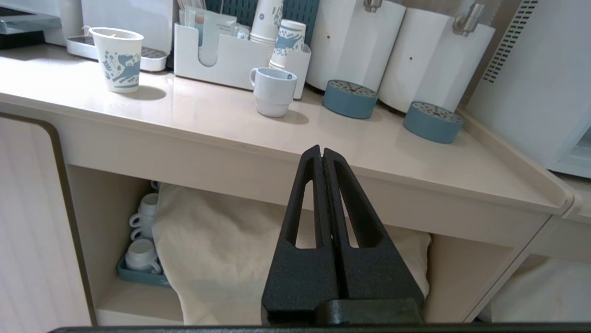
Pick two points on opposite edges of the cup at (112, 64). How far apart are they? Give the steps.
True size ≈ 10.9 cm
Edges: (110, 91), (116, 28)
Size in the image = √((116 - 110)² + (91 - 28)²) = 63 px
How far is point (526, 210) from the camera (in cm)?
50.2
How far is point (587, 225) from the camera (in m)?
0.51
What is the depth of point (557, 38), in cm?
61.6
